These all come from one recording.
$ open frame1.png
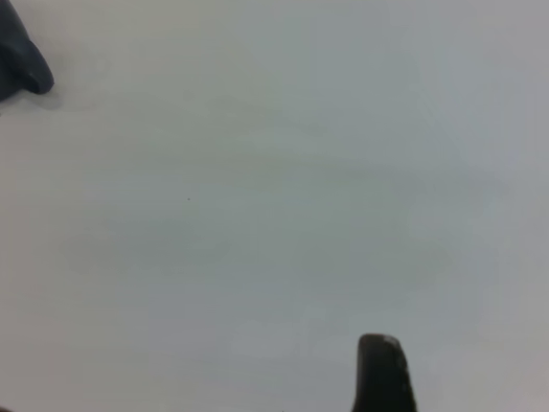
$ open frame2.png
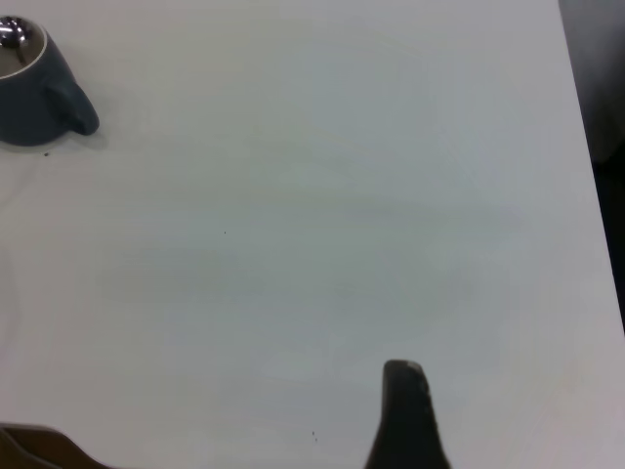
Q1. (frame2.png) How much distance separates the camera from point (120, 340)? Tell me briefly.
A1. Around 471 mm.

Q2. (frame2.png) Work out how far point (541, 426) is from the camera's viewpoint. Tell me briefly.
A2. The camera is 451 mm from point (541, 426).

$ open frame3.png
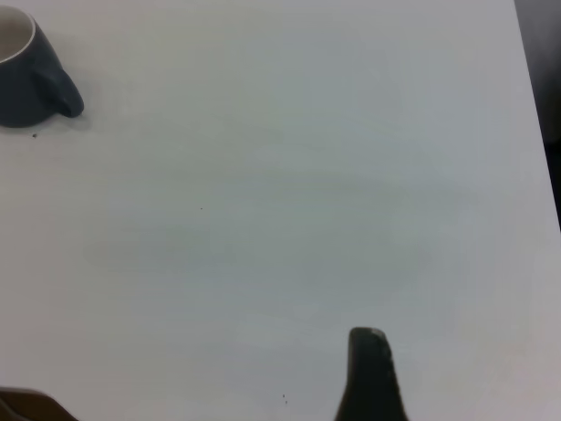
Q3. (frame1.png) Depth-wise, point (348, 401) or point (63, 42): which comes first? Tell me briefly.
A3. Point (348, 401), by the look of it.

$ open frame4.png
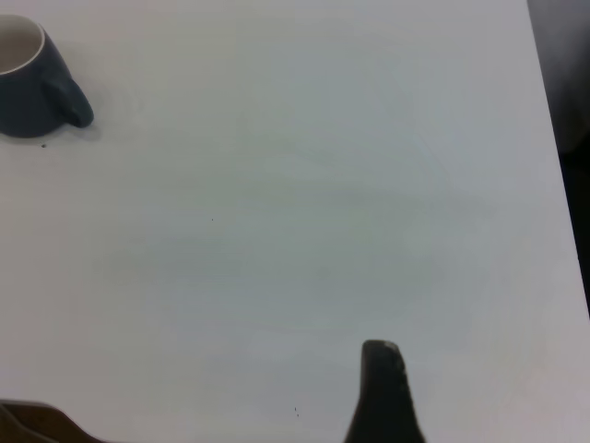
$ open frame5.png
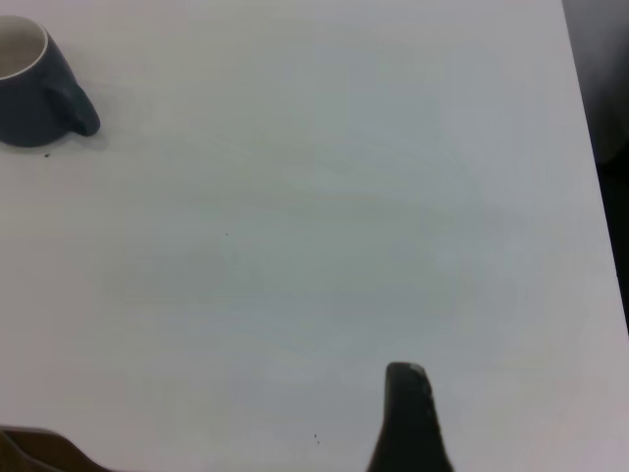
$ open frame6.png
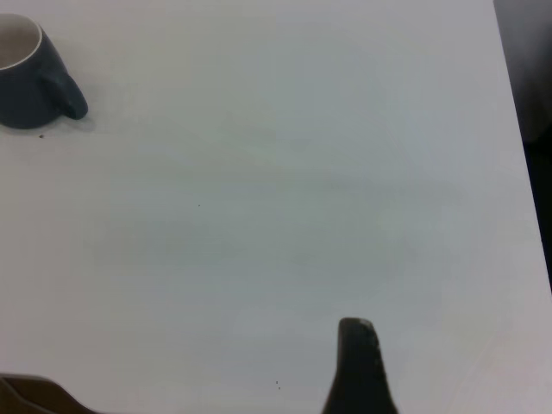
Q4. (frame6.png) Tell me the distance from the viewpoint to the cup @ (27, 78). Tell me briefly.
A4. About 498 mm.

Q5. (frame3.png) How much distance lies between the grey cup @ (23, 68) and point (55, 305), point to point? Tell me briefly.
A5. approx 212 mm

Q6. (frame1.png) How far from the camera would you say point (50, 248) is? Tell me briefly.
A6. About 495 mm.

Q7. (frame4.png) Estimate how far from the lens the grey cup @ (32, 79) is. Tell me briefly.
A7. About 497 mm.

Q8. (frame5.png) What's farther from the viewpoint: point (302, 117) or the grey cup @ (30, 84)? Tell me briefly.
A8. The more distant is point (302, 117).

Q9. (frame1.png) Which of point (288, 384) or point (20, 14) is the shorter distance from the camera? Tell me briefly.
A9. I'd say point (288, 384).

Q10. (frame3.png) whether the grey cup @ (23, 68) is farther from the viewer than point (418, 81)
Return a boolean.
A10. false

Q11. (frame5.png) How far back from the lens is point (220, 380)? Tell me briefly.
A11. That's 460 mm.

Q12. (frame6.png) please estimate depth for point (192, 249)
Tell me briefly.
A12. I'd say 496 mm.

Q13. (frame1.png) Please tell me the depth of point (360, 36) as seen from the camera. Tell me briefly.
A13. I'd say 605 mm.

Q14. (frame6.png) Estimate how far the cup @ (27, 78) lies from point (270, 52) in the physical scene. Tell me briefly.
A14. Roughly 264 mm in a straight line.

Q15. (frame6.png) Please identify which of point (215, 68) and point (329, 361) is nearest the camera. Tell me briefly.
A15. That's point (329, 361).

